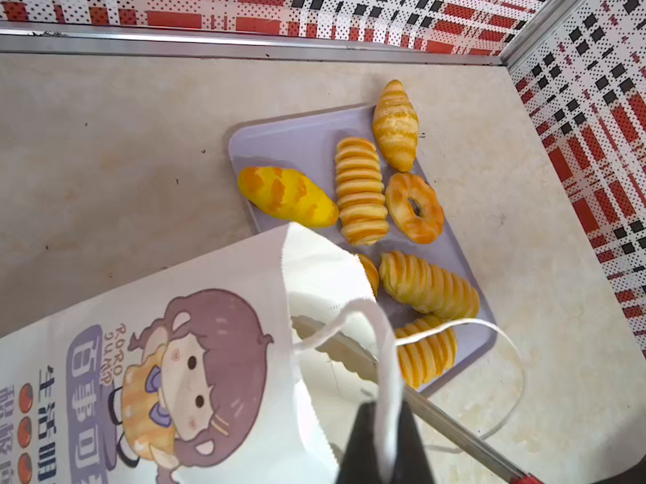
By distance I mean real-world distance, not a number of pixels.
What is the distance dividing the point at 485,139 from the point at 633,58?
0.962 ft

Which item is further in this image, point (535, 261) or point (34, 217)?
point (535, 261)

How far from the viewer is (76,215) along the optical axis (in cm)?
43.0

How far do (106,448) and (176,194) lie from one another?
0.296m

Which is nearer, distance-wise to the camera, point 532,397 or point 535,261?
point 532,397

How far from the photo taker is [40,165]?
0.434 metres

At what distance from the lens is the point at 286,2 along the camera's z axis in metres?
0.566

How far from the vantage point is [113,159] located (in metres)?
0.456

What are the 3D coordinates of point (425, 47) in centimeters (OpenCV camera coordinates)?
(20.7, -36.2, 71.7)

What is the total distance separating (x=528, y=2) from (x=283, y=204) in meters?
0.633

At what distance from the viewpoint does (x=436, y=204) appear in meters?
0.544

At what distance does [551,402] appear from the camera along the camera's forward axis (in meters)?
0.538

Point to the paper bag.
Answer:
[236,275]

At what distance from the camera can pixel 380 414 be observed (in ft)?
0.291

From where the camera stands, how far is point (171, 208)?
45.9 centimetres

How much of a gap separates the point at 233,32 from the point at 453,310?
0.495 metres

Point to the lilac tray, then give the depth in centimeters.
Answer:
(284, 139), 52.5 centimeters

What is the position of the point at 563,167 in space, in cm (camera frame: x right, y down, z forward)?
(52.1, -14.9, 75.2)

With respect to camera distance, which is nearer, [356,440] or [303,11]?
[356,440]
